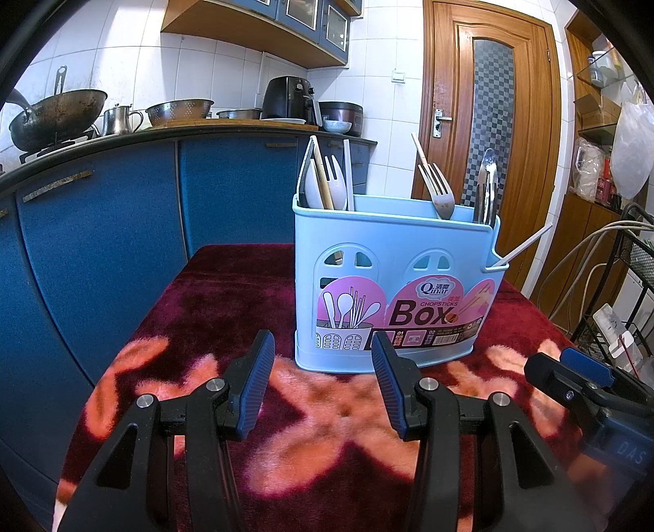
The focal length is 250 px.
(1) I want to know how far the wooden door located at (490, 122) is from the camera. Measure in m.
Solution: 1.02 m
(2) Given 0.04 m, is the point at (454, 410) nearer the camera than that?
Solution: No
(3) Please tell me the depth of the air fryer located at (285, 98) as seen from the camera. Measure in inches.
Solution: 37 in
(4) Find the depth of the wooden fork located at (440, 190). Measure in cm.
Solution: 20 cm
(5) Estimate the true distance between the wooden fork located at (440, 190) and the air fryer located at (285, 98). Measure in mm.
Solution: 1079 mm
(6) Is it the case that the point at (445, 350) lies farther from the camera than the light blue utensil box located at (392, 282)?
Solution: Yes
